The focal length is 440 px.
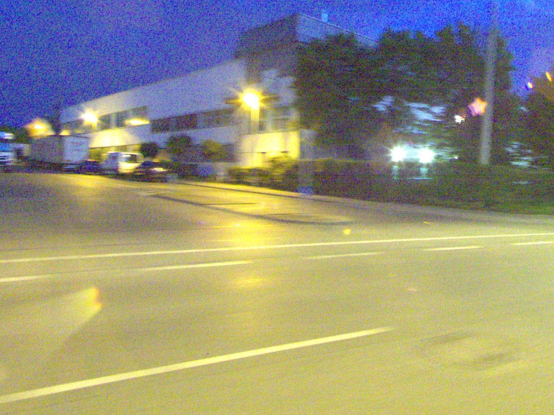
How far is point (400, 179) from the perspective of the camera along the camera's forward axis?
905 inches

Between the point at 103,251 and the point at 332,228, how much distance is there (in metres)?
6.49

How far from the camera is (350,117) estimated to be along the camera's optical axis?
29.4 meters

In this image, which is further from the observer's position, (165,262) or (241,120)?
(241,120)

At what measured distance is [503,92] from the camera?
30.5 meters

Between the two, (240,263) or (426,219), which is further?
(426,219)

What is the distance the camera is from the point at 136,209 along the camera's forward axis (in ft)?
54.3

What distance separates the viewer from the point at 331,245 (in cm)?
1004

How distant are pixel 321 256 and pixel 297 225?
4853mm

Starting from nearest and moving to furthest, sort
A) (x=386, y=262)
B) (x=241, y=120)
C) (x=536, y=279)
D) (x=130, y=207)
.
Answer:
(x=536, y=279) → (x=386, y=262) → (x=130, y=207) → (x=241, y=120)

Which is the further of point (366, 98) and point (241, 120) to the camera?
point (241, 120)

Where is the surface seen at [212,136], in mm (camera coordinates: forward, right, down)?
(41766, -5849, -6339)

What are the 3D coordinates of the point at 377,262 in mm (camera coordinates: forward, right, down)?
(7997, 1826, 972)

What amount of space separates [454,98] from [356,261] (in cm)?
2599

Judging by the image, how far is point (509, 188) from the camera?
791 inches

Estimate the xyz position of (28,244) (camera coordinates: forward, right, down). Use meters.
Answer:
(9.29, -4.81, 0.67)

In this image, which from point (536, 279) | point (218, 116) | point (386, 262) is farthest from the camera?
point (218, 116)

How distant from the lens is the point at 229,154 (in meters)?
39.9

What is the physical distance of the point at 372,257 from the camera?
8.58 metres

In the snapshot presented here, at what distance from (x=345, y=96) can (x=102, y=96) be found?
41.5 m

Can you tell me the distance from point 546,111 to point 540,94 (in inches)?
51.7

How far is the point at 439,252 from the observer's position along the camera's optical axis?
364 inches

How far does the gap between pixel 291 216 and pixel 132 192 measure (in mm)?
11493
